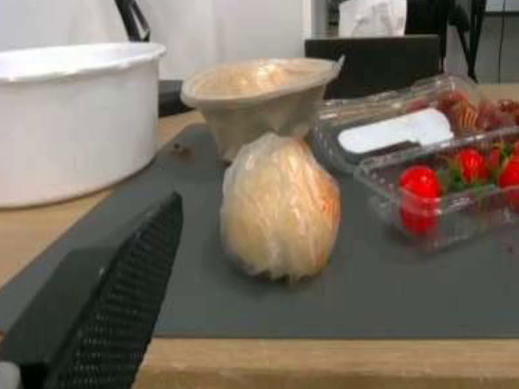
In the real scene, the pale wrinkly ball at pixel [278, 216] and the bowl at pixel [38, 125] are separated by 23.6 cm, point to point.
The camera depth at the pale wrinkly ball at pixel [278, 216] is 24.9 cm.
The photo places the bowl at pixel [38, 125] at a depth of 35.1 cm.
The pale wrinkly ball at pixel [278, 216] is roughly 7.4 cm across.
